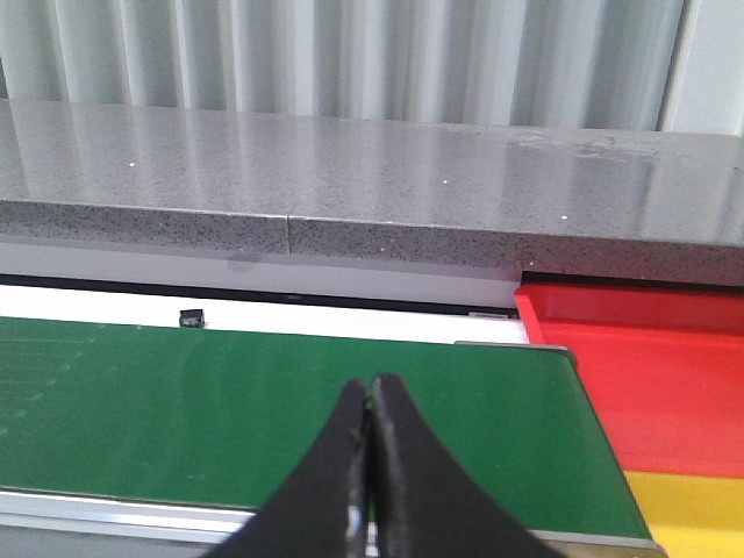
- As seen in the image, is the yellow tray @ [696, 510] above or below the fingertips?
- In the image, the yellow tray @ [696, 510] is below the fingertips.
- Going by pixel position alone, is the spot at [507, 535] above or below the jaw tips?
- The spot at [507, 535] appears below the jaw tips in the frame.
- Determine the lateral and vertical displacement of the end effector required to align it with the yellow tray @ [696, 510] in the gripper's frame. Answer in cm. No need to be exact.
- Go 19 cm to the right and 18 cm down.
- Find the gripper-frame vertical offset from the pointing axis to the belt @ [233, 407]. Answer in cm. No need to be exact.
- The up/down move of the end effector in its own frame that lines it up with the belt @ [233, 407] is 11 cm down.
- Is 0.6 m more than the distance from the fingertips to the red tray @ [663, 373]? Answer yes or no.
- yes
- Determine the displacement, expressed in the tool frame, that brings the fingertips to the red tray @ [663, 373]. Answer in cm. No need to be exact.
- The hand-frame displacement from the fingertips to the red tray @ [663, 373] is 24 cm to the right, 18 cm down and 33 cm forward.
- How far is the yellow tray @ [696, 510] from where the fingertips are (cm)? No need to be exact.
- Approximately 31 cm.
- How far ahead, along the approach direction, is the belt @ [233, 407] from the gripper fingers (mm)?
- That'd be 171 mm.
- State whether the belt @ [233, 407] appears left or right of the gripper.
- I'd say left.
